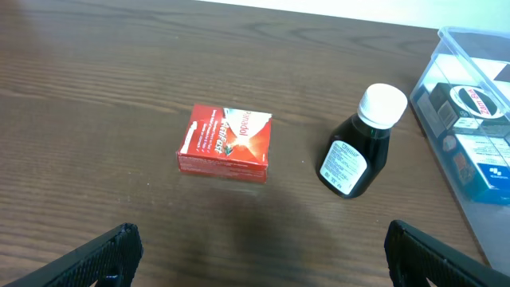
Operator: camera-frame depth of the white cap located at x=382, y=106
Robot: 0.183 metres.
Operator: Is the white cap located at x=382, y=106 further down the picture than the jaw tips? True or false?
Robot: False.
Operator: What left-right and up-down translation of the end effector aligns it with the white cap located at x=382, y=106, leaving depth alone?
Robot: Right 0.090 metres, up 0.016 metres.
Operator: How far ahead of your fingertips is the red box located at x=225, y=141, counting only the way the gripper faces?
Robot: 0.154 metres.
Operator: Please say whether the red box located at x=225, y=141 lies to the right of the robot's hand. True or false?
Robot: False.
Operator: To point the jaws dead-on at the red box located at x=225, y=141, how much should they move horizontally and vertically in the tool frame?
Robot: Left 0.030 metres, down 0.035 metres.
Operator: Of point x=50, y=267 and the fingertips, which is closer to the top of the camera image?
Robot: The fingertips.
